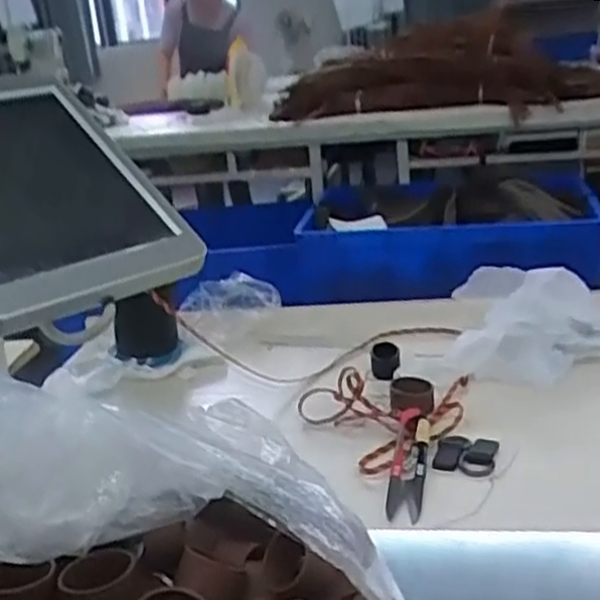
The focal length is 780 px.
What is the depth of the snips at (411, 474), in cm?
50.2
